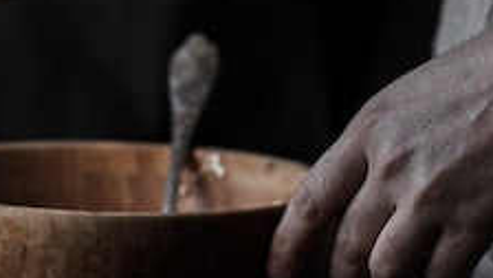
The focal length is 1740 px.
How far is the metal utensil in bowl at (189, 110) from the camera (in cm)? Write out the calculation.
Edges: (207, 36), (163, 211)
Real size ≈ 12.4 cm
Apparent size = √((207 - 163)² + (211 - 36)²) = 180 px
Distance = focal length × real size / apparent size = 1740 × 12.4 / 180 = 119.9 cm
